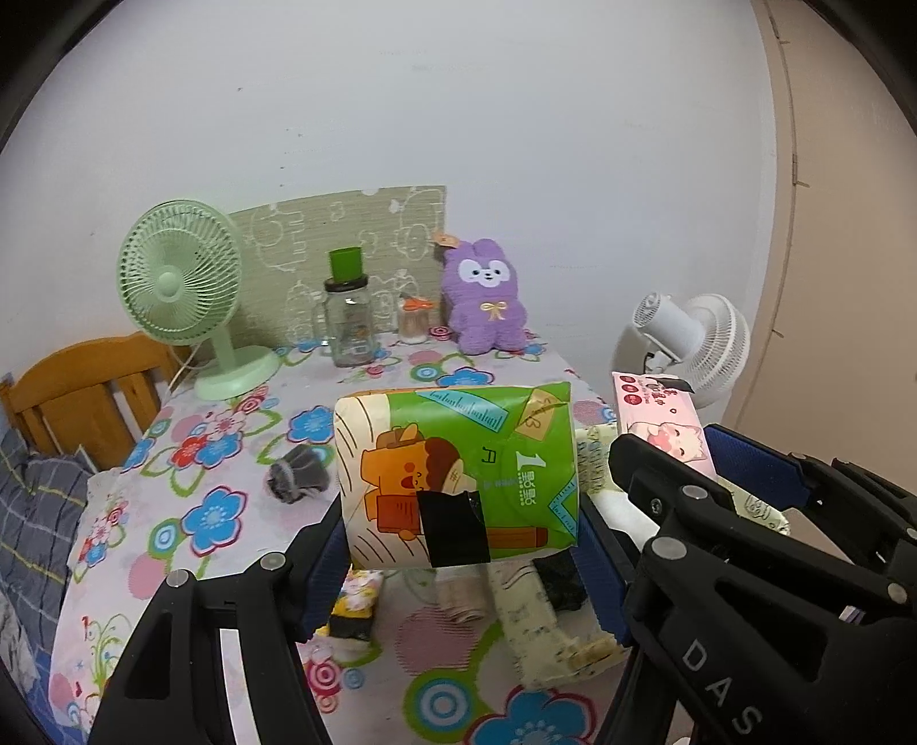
- If you set aside whichever of the green lid seen at (345, 259) and the green desk fan seen at (179, 259) is farther from the camera, is the green lid seen at (345, 259) what remains?
- No
- If the green desk fan seen at (179, 259) and the purple plush seen at (488, 316) got mixed up and traded places, where would the purple plush seen at (488, 316) sit relative to the green desk fan seen at (179, 259) afterward, right or left?
- Left
- Between the green desk fan seen at (179, 259) and the image centre, which has the smaller pixel x-coordinate, the centre or the object?
- The object
- Trimming a strip off just one side edge, which side, left or right, would you crop to cut out the green lid seen at (345, 259) but keep the purple plush seen at (488, 316)?
- Left
